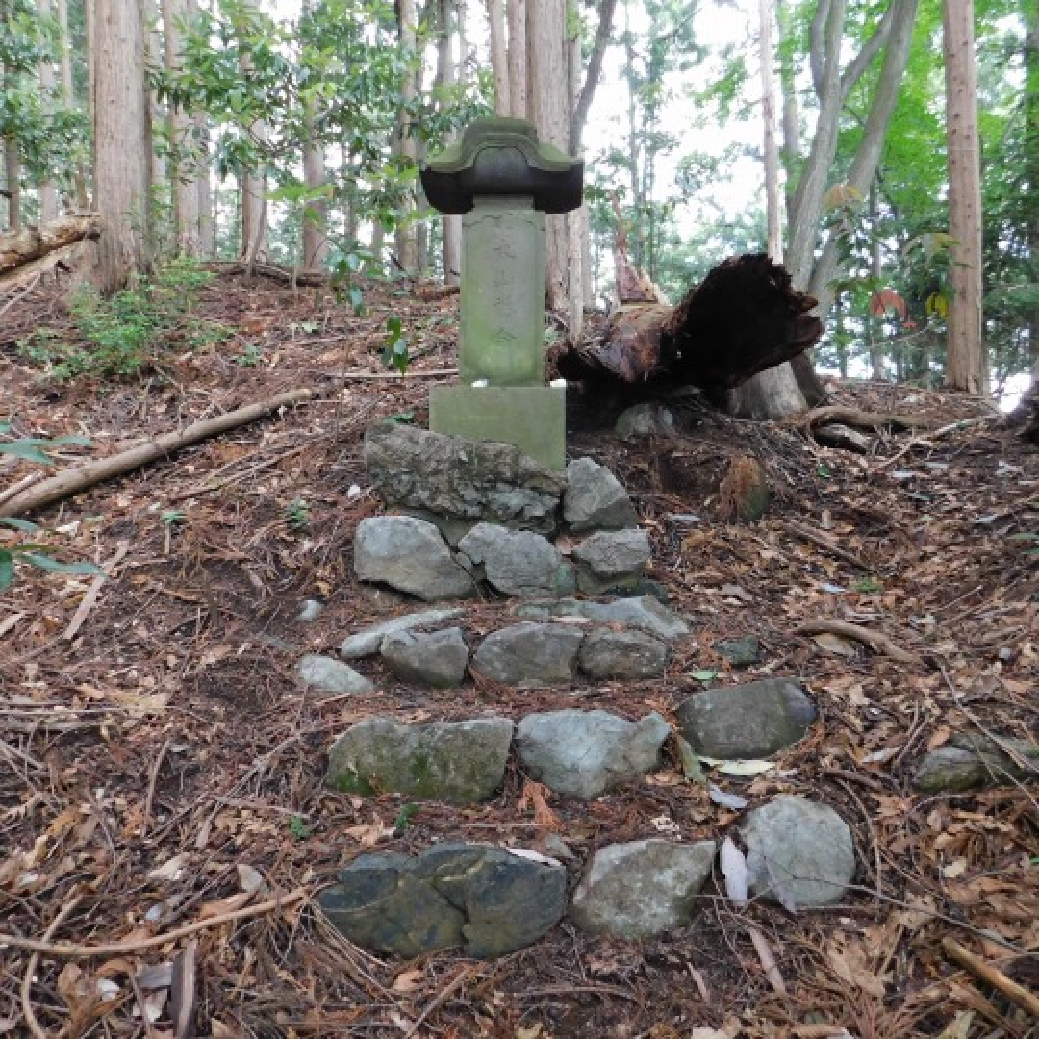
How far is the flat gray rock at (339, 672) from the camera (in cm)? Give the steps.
Opposite edges: (296, 665), (372, 689)
Physical span ≈ 32.1 cm
Span in the image = √((372 − 296)² + (689 − 665)²) = 80 px
Focal length ≈ 810 px
Distance from the camera = focal length × physical span ÷ span in the image = 810 × 32.1 ÷ 80 = 325.0 cm
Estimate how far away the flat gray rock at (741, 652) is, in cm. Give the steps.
Opposite edges: (716, 651), (761, 651)
Physical span ≈ 18.9 cm
Span in the image = 761 − 716 = 45 px
Distance from the camera = focal length × physical span ÷ span in the image = 810 × 18.9 ÷ 45 = 340.2 cm
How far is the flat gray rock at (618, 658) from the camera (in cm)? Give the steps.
Opposite edges: (578, 653), (668, 655)
Physical span ≈ 36.5 cm
Span in the image = √((668 − 578)² + (655 − 653)²) = 90 px
Distance from the camera = focal length × physical span ÷ span in the image = 810 × 36.5 ÷ 90 = 328.5 cm
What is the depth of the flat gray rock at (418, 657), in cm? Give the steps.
Opposite edges: (380, 655), (468, 655)
Physical span ≈ 35.6 cm
Span in the image = 468 − 380 = 88 px
Distance from the camera = focal length × physical span ÷ span in the image = 810 × 35.6 ÷ 88 = 327.7 cm
